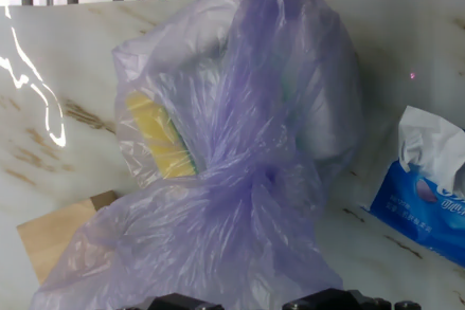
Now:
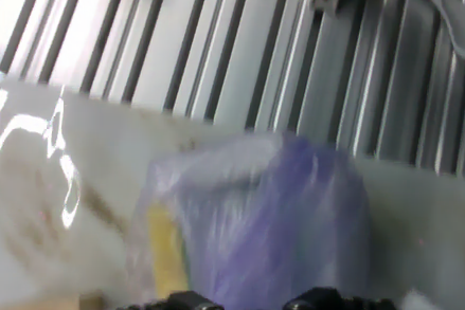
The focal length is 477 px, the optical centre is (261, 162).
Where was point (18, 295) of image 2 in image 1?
[38, 214]
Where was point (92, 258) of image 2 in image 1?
[92, 163]
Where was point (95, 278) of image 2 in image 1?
[102, 179]
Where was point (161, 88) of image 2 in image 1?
out of view
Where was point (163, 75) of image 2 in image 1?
out of view
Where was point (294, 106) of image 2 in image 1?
out of view
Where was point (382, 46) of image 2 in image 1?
out of view
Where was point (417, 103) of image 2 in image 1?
out of view
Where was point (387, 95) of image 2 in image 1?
out of view
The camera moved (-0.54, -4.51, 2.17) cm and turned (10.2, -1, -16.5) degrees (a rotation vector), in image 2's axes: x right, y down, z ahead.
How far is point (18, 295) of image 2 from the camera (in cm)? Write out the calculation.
Same point in image 1: (38, 214)
Lens distortion: small
With the camera's turn undone = (38, 214) rotated by (-10.2, 1, 16.5) degrees = (25, 234)
Parallax in y = 234 - 295 = -61 px
Pixels from centre = 234 - 162 = 72 px
Depth = (focal length * move down - pixels from centre * move ahead) / parallax = (477 * (-4.51) - 72 * 2.17) / (-61) = (-2151.27 - 156.24) / (-61) = -2307.51 / (-61) = 37.8 cm
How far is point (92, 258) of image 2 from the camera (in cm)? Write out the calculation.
Same point in image 1: (92, 163)
Lens distortion: small
With the camera's turn undone = (92, 163) rotated by (-10.2, 1, 16.5) degrees = (95, 200)
Parallax in y = 200 - 258 = -58 px
Pixels from centre = 200 - 162 = 38 px
Depth = (focal length * move down - pixels from centre * move ahead) / parallax = (477 * (-4.51) - 38 * 2.17) / (-58) = (-2151.27 - 82.46) / (-58) = -2233.73 / (-58) = 38.5 cm
